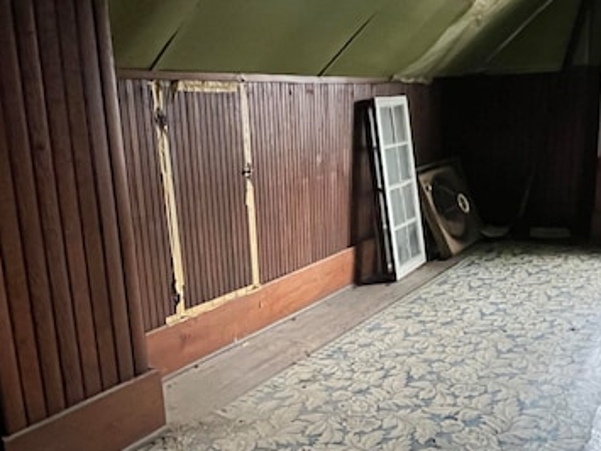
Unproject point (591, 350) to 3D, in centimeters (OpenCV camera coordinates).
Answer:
(146, 63, 307)

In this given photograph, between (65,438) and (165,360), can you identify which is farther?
(165,360)

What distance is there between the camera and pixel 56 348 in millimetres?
2046

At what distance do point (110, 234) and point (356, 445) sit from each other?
1180 millimetres

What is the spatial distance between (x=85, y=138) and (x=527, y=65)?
4.54 metres

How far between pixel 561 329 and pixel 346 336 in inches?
46.4

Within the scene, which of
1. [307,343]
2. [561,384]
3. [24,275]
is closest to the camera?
[24,275]

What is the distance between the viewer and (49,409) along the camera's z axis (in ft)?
6.66

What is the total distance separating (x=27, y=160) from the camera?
76.3 inches

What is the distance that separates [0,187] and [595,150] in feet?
16.1

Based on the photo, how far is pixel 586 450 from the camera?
219cm

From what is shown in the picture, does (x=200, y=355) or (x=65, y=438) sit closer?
(x=65, y=438)

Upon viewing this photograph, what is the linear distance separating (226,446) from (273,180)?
174 centimetres

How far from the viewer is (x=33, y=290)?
6.47 feet

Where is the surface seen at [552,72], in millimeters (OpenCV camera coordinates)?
(2194, -1325, 5453)

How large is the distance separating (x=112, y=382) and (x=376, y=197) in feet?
8.85

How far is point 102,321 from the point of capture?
7.17 ft

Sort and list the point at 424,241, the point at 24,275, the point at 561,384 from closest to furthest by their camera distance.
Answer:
the point at 24,275 → the point at 561,384 → the point at 424,241

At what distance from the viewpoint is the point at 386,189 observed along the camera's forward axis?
447 centimetres

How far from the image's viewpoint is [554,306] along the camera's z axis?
12.3 ft

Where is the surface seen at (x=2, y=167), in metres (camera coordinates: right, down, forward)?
(-0.90, -0.17, 1.87)

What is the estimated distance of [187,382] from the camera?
288cm

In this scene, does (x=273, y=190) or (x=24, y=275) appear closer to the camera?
(x=24, y=275)
